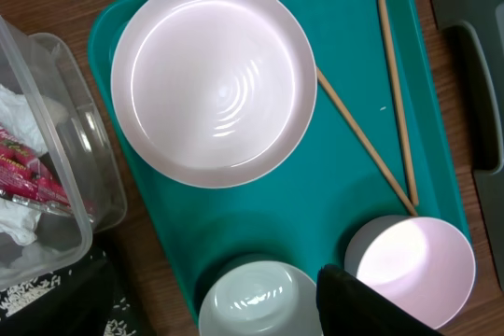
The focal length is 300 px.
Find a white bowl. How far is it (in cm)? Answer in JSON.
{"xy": [410, 259], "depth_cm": 32.9}
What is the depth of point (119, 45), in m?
0.263
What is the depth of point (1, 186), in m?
0.250
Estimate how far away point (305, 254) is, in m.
0.323
